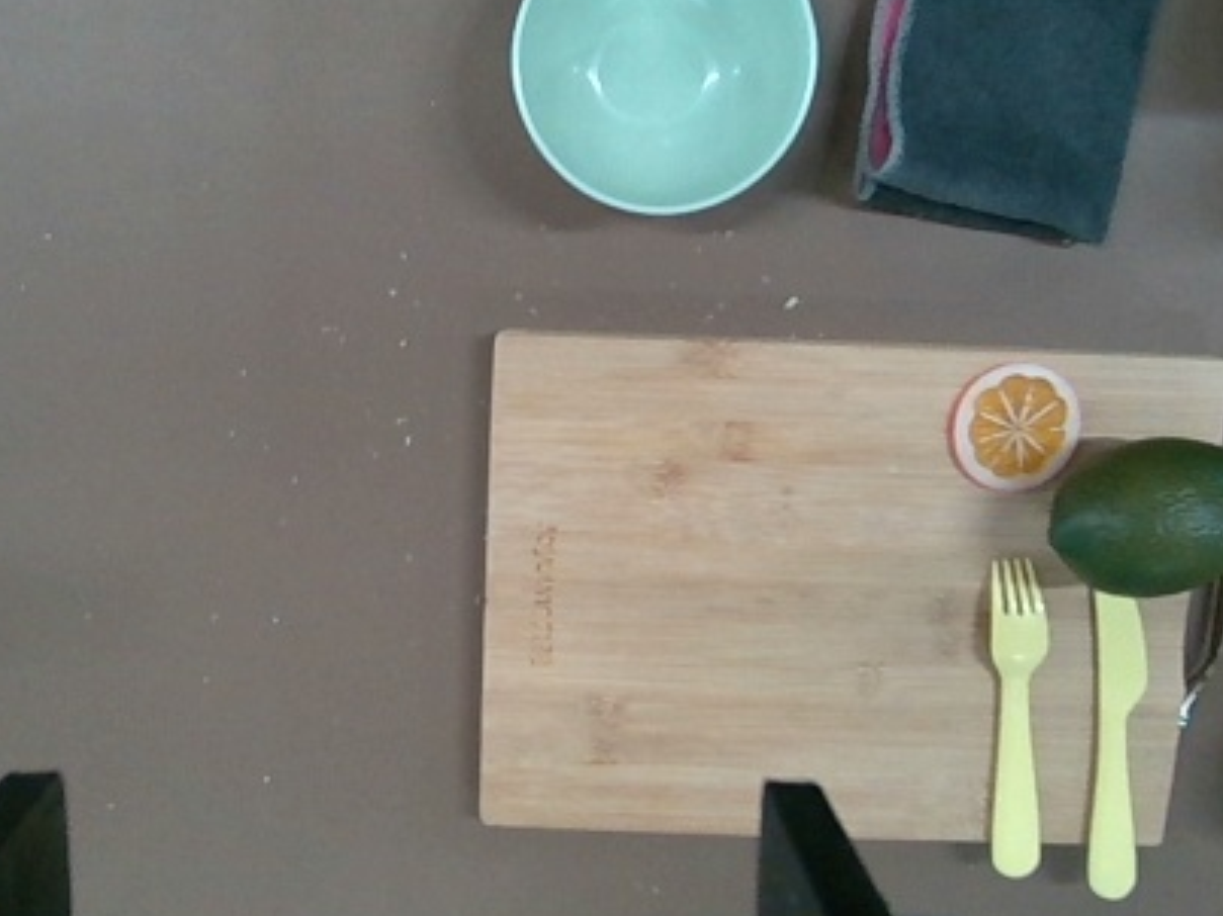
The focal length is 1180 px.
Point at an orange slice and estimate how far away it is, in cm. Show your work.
Location: (1018, 414)
Endpoints: (951, 426), (1078, 426)
Span in pixels = 1078 − 951 = 127 px
Actual span ≈ 5.6 cm
Depth = focal length × actual span / span in pixels = 1180 × 5.6 / 127 = 52.0 cm
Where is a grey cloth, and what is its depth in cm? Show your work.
Location: (1012, 40)
Endpoints: (876, 32), (1138, 81)
Span in pixels = √((1138 − 876)² + (81 − 32)²) = 267 px
Actual span ≈ 11.4 cm
Depth = focal length × actual span / span in pixels = 1180 × 11.4 / 267 = 50.4 cm
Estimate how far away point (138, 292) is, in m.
0.533
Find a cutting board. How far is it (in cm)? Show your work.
Location: (741, 541)
Endpoints: (845, 823), (862, 344)
Span in pixels = √((862 − 845)² + (823 − 344)²) = 479 px
Actual span ≈ 23.1 cm
Depth = focal length × actual span / span in pixels = 1180 × 23.1 / 479 = 56.9 cm
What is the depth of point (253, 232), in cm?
52.8
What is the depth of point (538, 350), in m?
0.524
